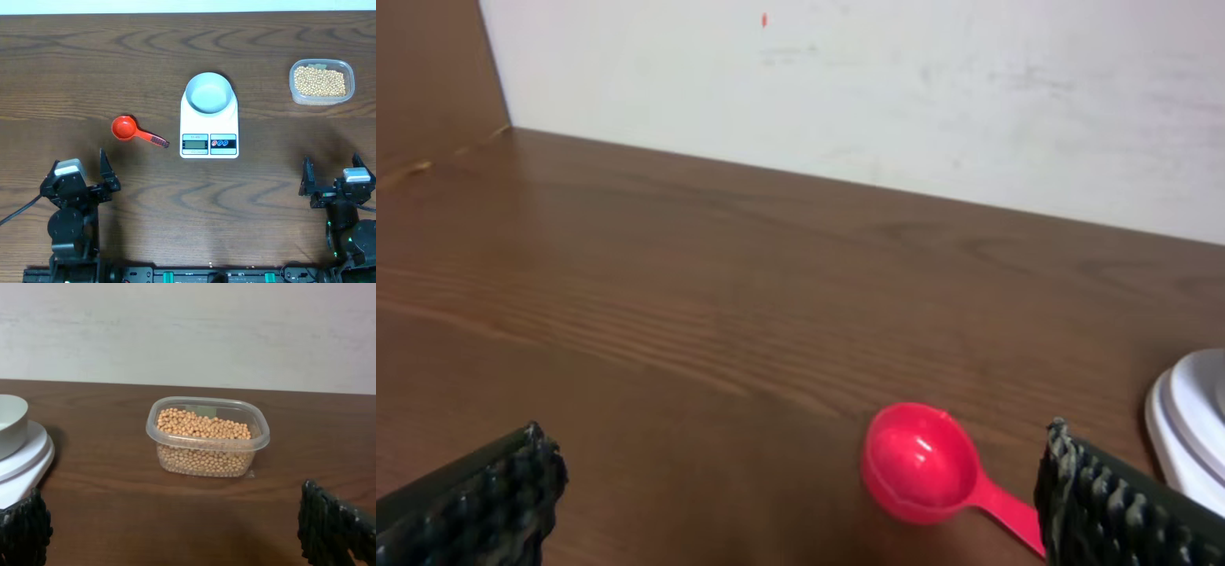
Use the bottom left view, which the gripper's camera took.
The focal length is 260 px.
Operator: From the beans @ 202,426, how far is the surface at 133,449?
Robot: Estimated: 11.9cm.
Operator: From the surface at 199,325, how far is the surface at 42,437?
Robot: Estimated: 39.5cm.
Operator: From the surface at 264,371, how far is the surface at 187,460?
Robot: Estimated: 37.9cm.
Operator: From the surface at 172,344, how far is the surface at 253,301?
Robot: Estimated: 19.4cm.
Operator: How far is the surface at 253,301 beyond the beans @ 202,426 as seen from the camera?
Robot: The surface at 253,301 is farther by 17.6cm.
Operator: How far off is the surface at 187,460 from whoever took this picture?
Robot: The surface at 187,460 sits about 33.6cm away.
